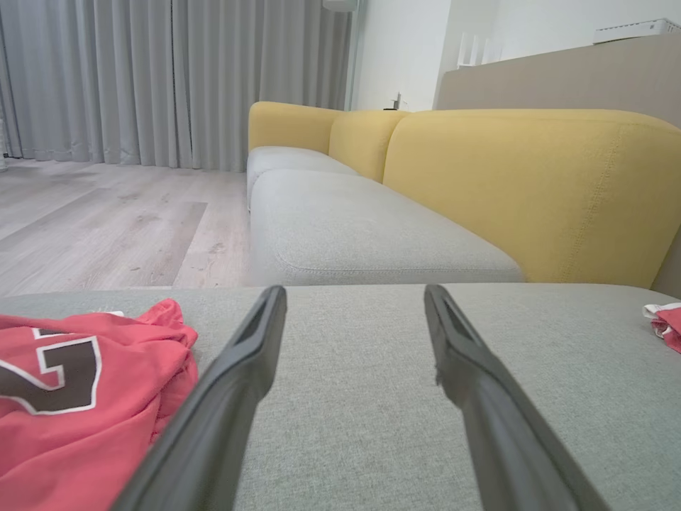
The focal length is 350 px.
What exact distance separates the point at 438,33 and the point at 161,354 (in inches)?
81.91

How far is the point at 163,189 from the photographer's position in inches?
98.14

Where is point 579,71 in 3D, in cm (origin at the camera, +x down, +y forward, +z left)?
(-56.2, 102.0, -72.7)

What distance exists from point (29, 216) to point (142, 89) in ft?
6.227

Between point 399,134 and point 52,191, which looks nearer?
point 399,134

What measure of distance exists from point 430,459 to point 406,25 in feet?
8.327

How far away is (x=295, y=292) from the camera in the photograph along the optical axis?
438mm

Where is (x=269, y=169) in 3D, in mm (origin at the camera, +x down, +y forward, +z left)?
(-393, 1614, 324)

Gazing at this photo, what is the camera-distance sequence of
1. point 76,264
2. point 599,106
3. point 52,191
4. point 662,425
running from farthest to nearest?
1. point 52,191
2. point 76,264
3. point 599,106
4. point 662,425

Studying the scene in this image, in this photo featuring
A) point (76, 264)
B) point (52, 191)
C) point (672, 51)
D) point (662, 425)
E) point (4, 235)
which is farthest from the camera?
point (52, 191)

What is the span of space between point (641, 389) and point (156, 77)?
3748 mm

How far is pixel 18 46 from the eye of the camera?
2.761m

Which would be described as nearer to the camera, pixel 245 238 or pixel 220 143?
pixel 245 238

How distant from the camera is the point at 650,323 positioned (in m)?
0.426

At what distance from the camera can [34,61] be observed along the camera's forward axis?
9.249 feet

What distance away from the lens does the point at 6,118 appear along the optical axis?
289.6cm

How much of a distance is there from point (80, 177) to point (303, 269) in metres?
2.745

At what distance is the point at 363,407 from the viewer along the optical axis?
0.246 meters

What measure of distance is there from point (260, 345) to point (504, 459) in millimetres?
54

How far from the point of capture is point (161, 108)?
3168 millimetres

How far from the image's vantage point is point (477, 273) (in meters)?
0.691

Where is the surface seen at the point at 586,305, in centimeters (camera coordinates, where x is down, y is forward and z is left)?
(7.0, 46.5, -34.7)

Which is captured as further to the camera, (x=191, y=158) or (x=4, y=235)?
(x=191, y=158)
